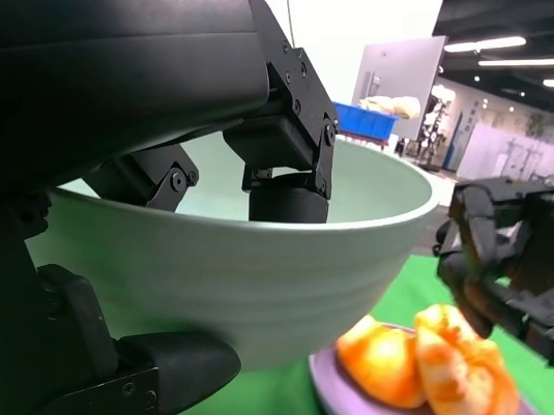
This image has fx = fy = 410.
Question: the bread at pixel <428, 367> further than 0.7 m from cam
Yes or no?
Answer: No.

Question: Please tell me the depth of the spot at pixel <500, 334> as seen from the camera. No need to be exact.
Answer: 0.5 m.

Question: In terms of distance from the camera, does the spot at pixel <447, 380> exceed the spot at pixel <443, 83>? Yes or no?
Answer: No.

Question: Need depth of the spot at pixel <476, 303> from the camera. No need to be exact.
Answer: 0.3 m.

Question: Let me know the depth of the spot at pixel <472, 170>. No need to be exact.
Answer: 5.5 m.

